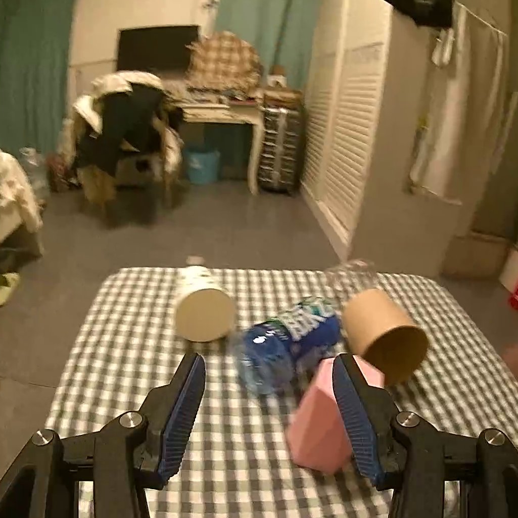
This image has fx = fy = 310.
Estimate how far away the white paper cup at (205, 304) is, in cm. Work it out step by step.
Real size: about 6.9 cm
Edge pixels: (174, 304), (236, 304)
Size in the image = 236 - 174 = 62 px
Depth = focal length * real size / size in the image = 310 * 6.9 / 62 = 34.5 cm
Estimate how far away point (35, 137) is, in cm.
228.0
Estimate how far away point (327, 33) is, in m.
1.766
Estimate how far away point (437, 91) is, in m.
1.033
